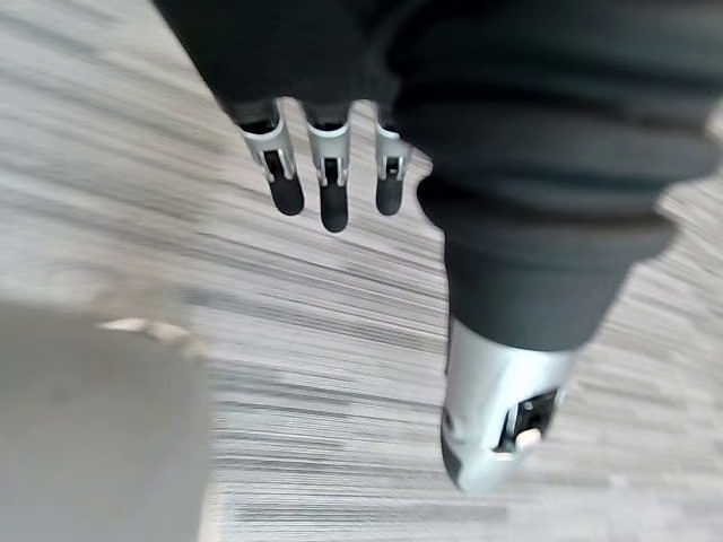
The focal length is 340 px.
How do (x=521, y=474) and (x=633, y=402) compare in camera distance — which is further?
(x=633, y=402)

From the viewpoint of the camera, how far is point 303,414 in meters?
0.538

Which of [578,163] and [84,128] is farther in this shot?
[84,128]

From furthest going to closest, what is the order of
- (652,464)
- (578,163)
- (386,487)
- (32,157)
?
1. (652,464)
2. (386,487)
3. (32,157)
4. (578,163)

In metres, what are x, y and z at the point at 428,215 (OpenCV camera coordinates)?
(0.010, -0.012, 0.061)

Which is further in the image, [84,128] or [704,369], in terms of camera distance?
[704,369]

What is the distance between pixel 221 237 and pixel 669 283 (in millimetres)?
1196

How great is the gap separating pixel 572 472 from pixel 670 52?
3.086 feet

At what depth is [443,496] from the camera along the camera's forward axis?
0.623 meters

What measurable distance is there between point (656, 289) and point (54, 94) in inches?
53.66

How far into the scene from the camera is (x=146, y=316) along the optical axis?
1.467 ft

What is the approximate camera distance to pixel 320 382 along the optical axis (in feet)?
1.820

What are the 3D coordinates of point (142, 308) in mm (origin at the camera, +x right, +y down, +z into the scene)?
(-299, 37, 447)

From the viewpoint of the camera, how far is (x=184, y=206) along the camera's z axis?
1.607ft

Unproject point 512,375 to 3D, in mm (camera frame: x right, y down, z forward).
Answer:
(27, 18, 65)

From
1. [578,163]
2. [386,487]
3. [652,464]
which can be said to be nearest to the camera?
[578,163]

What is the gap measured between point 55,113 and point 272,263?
13.24 inches

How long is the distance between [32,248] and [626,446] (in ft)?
3.938

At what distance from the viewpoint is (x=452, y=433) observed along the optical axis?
7.8 cm

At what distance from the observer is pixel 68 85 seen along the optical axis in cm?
45.7

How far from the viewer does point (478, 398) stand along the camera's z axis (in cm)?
7.1

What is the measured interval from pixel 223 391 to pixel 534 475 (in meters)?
0.648

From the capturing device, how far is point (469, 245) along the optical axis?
2.25 inches
